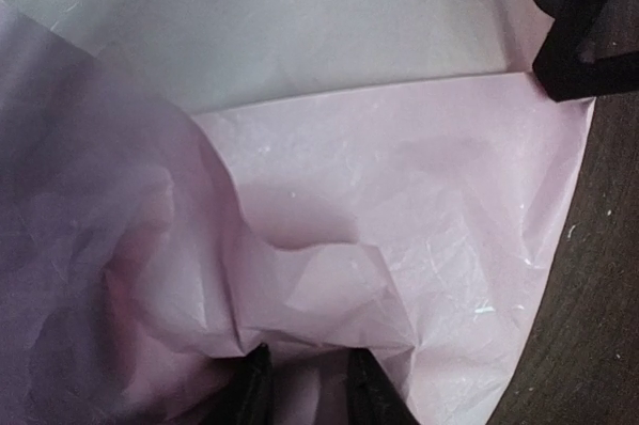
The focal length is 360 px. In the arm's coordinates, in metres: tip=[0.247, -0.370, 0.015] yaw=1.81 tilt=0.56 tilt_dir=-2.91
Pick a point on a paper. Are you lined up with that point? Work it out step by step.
Paper: at (112, 269)
Spot straight below the gripper: (309, 365)
Error right in the image ≈ -0.052 m
Error up in the image ≈ 0.027 m
Image right, in the arm's axes = (cos(yaw), sin(yaw)) = (cos(1.81), sin(1.81)) = (-0.237, 0.972)
Image up, in the arm's axes = (-sin(yaw), cos(yaw)) = (-0.972, -0.237)
Move = error right × image right + error up × image up = -0.052 × (-0.237, 0.972) + 0.027 × (-0.972, -0.237) = (-0.014, -0.057) m
New position = tip + move = (0.247, -0.370) + (-0.014, -0.057) = (0.233, -0.427) m
Distance to move = √((-0.014)² + (-0.057)²) = 0.059 m
Lined up (within 0.02 m)? 0.059 ≥ 0.02, so no
